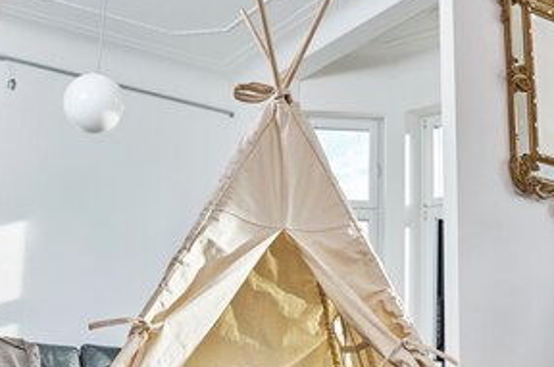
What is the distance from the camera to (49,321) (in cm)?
558

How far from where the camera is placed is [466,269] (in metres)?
3.08

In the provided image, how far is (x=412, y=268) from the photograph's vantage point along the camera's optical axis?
5.82 meters

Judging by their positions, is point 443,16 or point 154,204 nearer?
point 443,16

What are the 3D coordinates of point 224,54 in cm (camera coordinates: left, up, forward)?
(39, 96, 640)

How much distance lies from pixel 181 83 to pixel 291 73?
3.95 metres

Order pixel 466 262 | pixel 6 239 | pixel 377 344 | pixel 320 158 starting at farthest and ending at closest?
1. pixel 6 239
2. pixel 466 262
3. pixel 320 158
4. pixel 377 344

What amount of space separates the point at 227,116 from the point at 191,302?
453 cm

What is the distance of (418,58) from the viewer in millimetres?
6172

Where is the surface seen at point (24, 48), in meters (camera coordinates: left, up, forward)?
(1.74, 0.92, 5.97)

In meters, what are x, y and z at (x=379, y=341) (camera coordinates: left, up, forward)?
(-0.26, -0.39, 2.09)

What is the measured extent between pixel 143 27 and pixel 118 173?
104 cm

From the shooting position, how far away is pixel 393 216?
5951 mm

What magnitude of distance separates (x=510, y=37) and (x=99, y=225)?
3.42 meters

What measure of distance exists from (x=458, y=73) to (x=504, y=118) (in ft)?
0.89

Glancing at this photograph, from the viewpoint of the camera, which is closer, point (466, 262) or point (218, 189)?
point (218, 189)

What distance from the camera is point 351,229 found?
2398 mm

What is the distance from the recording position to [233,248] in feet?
7.46

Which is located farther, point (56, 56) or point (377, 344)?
point (56, 56)

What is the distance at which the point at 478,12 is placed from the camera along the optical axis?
3436 mm

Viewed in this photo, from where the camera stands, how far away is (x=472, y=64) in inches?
132

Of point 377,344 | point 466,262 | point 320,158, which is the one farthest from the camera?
point 466,262

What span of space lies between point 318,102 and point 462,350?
3477 millimetres
